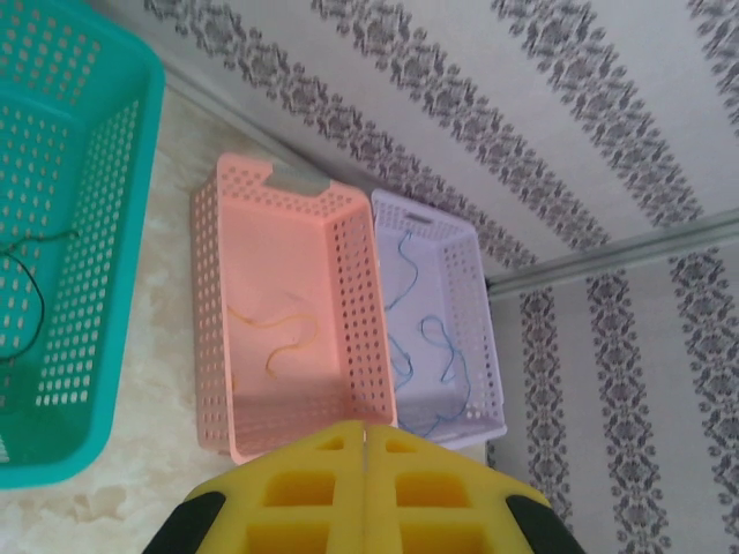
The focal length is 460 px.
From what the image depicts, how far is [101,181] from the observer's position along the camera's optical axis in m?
0.384

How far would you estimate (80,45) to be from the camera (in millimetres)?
371

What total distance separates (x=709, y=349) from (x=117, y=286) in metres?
0.775

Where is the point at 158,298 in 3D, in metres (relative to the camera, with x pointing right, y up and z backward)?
(-0.201, -0.017, -0.449)

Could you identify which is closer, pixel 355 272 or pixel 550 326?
pixel 355 272

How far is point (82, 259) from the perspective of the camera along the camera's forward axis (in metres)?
0.367

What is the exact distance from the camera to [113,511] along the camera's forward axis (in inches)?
14.88

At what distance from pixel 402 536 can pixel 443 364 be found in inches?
27.82

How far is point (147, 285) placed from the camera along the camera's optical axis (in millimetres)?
443

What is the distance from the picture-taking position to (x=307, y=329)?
0.564 meters

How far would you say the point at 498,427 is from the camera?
0.674m

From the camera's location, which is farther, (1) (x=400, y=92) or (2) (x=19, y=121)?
(1) (x=400, y=92)

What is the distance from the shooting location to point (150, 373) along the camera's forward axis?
0.425 m

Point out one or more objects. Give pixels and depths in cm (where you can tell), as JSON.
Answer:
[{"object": "orange strand", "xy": [275, 352]}, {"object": "pink basket", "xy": [364, 346], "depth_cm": 56.0}]

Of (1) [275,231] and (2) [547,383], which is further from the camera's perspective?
(2) [547,383]

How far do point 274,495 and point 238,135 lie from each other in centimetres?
56.1

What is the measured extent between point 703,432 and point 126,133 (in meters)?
0.803

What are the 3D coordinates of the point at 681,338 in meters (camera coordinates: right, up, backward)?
(0.495, -0.090, -0.694)
